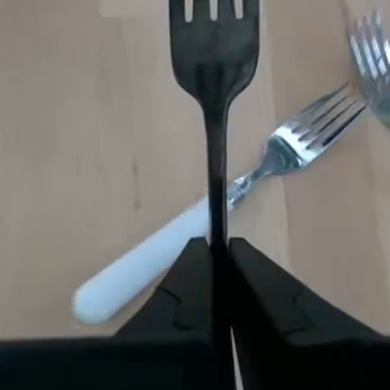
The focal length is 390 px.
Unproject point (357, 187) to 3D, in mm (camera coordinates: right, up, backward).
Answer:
(82, 4, -203)

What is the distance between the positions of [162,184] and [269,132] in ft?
0.204

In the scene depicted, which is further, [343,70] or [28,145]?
[343,70]

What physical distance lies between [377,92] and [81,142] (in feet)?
0.527

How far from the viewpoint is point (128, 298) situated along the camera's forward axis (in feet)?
0.569

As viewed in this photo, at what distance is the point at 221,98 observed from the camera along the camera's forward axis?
3.74 inches

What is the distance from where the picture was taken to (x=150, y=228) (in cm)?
18.3

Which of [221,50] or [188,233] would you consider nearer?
[221,50]

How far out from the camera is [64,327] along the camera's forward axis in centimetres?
16.7

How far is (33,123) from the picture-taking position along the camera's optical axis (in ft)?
0.614

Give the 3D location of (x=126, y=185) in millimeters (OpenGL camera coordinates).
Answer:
(-33, 5, -186)

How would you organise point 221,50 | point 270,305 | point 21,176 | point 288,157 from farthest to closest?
1. point 288,157
2. point 21,176
3. point 221,50
4. point 270,305

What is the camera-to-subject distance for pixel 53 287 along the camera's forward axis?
17.1 centimetres

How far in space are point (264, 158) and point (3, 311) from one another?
0.462 ft

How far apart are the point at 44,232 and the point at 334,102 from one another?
163mm

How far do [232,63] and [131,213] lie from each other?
105 mm

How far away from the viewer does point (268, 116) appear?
20.6 cm

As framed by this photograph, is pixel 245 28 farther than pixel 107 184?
No

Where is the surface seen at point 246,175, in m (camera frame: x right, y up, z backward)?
(0.025, 0.010, -0.195)

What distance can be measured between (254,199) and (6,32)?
0.153 m

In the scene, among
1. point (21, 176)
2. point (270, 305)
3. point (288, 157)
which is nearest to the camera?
point (270, 305)

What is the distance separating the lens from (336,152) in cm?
20.6

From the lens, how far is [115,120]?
0.635 feet
